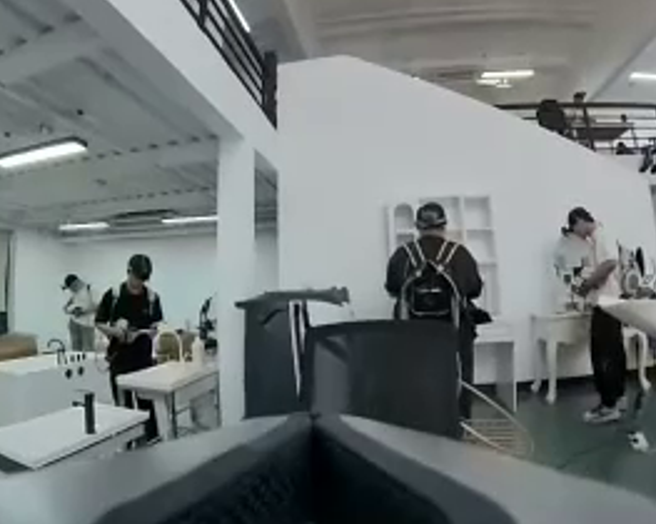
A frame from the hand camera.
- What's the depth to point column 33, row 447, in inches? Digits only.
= 47.9
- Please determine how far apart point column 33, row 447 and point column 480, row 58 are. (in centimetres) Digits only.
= 1024.1
